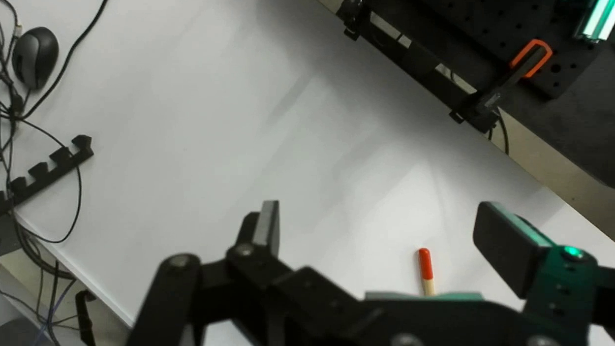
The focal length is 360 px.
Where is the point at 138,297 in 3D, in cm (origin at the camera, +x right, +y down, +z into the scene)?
(-33.8, 24.7, 72.1)

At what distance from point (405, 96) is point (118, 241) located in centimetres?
60.6

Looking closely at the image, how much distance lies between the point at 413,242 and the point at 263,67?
387 millimetres

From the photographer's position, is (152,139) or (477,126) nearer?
(477,126)

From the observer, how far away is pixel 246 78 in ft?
2.04

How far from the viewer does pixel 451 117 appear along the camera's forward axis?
555 millimetres

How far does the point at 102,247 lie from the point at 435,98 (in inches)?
26.94

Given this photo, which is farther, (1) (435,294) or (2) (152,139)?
(2) (152,139)

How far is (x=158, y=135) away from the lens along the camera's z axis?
2.201 ft

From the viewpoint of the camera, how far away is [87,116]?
0.70 metres

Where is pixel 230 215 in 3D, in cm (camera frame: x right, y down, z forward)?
(-14.2, 7.8, 66.4)

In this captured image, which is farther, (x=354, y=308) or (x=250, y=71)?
(x=250, y=71)

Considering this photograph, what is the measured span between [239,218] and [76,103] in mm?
390

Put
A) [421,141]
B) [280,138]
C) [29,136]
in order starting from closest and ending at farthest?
[421,141], [280,138], [29,136]

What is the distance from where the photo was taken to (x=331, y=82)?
593mm

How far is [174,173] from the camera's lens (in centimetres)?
67.5

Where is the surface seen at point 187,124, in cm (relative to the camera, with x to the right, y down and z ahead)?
(-21.8, -8.8, 65.6)

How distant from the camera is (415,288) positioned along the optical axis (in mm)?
598

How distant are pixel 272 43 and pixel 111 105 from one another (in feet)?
1.09

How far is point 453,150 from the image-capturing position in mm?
567

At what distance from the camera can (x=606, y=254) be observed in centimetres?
52.2

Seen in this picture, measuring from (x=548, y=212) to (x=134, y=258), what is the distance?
0.73 meters

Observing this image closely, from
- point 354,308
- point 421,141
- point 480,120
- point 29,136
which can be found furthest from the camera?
point 29,136
